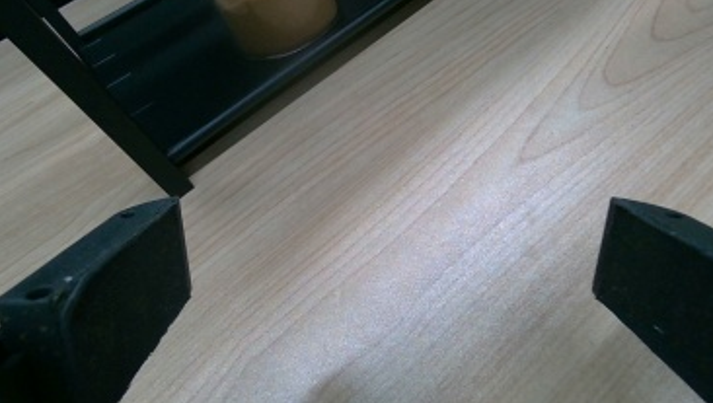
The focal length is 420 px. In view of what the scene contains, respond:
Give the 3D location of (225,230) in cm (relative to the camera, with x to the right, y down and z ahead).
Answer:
(-6.8, 1.5, 21.7)

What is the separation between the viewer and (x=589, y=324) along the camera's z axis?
15.1cm

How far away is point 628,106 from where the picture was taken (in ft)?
0.659

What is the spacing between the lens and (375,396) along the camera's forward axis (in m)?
0.155

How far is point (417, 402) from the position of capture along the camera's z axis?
0.151 m

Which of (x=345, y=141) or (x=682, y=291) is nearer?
(x=682, y=291)

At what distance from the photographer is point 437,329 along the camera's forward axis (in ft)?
0.539

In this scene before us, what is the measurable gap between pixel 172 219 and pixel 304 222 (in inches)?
5.00

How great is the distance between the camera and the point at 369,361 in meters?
0.162

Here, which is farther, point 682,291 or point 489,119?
point 489,119

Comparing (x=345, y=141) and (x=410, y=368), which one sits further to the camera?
(x=345, y=141)

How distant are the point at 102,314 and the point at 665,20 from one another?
285 mm

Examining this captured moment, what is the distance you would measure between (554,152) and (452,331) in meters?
0.097

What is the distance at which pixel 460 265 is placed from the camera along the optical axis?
17.7 cm

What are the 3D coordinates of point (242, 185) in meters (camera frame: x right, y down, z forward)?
(-0.063, -0.009, 0.233)

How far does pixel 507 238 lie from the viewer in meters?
0.179

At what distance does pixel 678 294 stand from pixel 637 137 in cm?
14.2
